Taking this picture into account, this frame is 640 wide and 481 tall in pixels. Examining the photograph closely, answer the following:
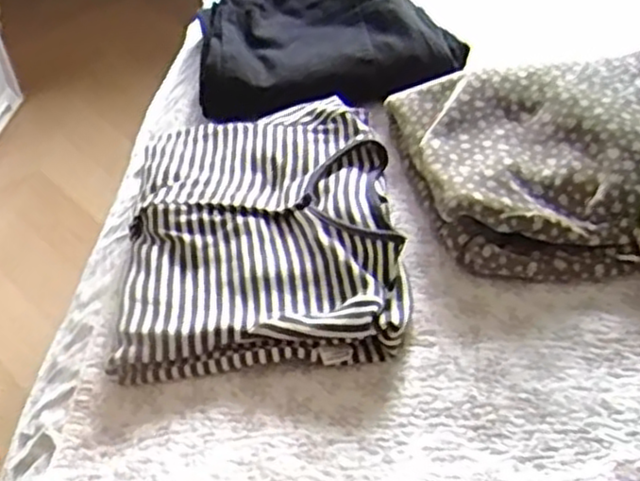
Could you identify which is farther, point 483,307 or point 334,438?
point 483,307

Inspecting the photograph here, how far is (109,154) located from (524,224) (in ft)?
4.429

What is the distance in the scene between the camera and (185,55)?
0.949 meters

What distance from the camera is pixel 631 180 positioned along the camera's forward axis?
0.567 metres

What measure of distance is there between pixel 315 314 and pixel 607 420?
208mm

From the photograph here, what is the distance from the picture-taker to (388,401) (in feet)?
1.593

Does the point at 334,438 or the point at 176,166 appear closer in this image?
the point at 334,438

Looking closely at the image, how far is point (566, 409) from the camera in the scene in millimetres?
476

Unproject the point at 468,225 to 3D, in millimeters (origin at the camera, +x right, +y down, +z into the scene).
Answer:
(116, -12, 571)

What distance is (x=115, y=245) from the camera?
2.139ft

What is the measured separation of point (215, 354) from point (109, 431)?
8.8 centimetres

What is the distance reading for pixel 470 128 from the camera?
0.632 m

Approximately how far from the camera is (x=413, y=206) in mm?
649

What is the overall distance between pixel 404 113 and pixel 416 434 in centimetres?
32.7

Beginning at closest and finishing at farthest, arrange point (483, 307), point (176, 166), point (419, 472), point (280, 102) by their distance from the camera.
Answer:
point (419, 472)
point (483, 307)
point (176, 166)
point (280, 102)

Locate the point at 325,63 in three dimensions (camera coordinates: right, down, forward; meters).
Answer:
(0.006, -0.179, 0.760)

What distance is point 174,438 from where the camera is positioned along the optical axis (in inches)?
18.79

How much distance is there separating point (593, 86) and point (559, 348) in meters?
0.259

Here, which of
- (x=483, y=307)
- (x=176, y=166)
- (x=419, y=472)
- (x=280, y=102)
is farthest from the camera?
(x=280, y=102)

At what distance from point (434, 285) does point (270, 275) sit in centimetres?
12.7

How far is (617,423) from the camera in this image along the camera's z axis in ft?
1.534

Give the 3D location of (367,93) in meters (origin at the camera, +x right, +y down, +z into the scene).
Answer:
(0.048, -0.146, 0.744)

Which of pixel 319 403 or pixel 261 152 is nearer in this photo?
pixel 319 403
